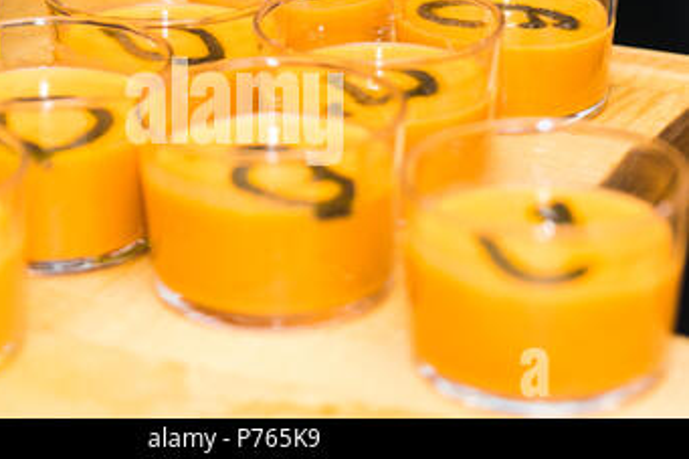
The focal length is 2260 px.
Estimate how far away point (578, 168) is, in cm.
62.0
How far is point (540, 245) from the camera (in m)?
0.555
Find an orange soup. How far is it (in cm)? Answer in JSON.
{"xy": [542, 290], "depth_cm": 55.9}
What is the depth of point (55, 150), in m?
0.631
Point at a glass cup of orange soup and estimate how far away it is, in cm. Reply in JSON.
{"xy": [273, 191], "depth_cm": 59.2}
